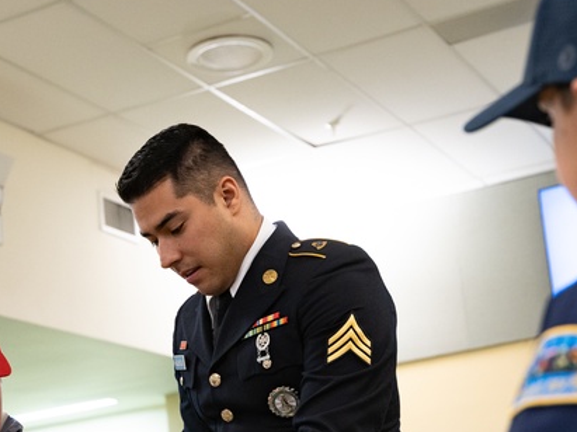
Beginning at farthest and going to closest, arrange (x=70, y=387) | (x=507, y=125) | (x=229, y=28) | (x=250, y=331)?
(x=70, y=387) → (x=507, y=125) → (x=229, y=28) → (x=250, y=331)

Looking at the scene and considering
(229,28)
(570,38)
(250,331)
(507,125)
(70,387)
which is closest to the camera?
(570,38)

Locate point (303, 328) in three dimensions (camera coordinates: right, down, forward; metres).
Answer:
(0.03, 0.18, 1.94)

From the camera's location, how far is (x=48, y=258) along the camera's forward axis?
21.9ft

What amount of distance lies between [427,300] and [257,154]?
5.84 feet

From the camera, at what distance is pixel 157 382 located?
8.43 metres

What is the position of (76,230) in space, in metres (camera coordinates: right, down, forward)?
(-1.22, 0.09, 6.98)

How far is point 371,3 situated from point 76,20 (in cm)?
135

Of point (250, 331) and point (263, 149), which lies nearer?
point (250, 331)

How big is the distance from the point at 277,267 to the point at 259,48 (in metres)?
4.01

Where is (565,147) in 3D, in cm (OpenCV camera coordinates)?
(24, -6, 103)

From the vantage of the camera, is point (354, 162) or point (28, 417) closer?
point (354, 162)

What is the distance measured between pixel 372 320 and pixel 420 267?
6.48m

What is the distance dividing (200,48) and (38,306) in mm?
1717

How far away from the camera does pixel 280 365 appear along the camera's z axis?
6.36ft

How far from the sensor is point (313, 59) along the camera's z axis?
6.14 metres

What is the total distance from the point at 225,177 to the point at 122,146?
4.95 metres

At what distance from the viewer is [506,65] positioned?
21.1 feet

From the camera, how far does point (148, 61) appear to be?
600 cm

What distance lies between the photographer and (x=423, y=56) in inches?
245

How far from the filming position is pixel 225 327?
2047 millimetres

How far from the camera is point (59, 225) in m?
6.85

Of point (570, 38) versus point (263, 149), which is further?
point (263, 149)
